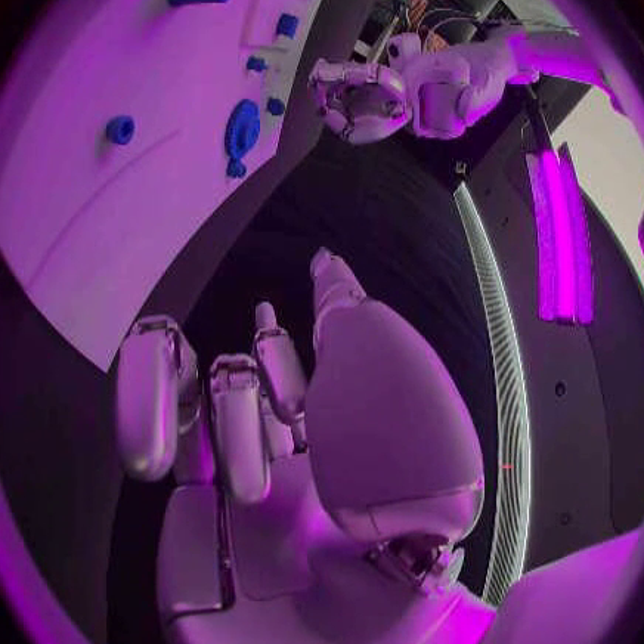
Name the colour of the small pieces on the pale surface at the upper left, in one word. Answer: Blue
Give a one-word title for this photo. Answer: Robotics
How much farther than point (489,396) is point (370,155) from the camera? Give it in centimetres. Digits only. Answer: 51.6
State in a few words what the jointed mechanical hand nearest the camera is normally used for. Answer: grasping and handling objects
